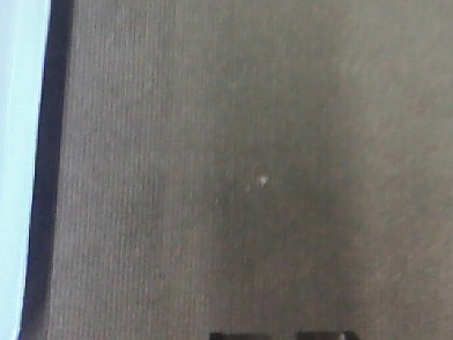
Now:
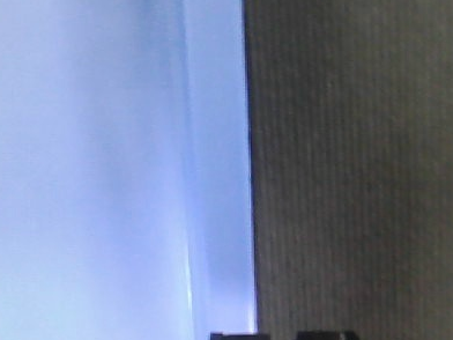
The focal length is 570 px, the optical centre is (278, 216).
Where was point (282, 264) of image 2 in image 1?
[70, 130]
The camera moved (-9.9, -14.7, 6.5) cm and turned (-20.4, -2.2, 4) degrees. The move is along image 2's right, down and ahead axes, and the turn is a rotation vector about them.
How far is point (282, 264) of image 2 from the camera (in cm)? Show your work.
Match in image 1: (70, 130)
Lens distortion: small
Corrected for the turn = (70, 130) rotated by (20.4, 2.2, -4) degrees = (57, -80)
Shift in y = -80 - 264 = -344 px
Pixels from centre = -80 - 216 = -296 px
Depth = (focal length * move down - pixels from centre * move ahead) / shift = (570 * (-14.7) - (-296) * 6.5) / (-344) = (-8379 - (-1924)) / (-344) = -6455 / (-344) = 18.8 cm
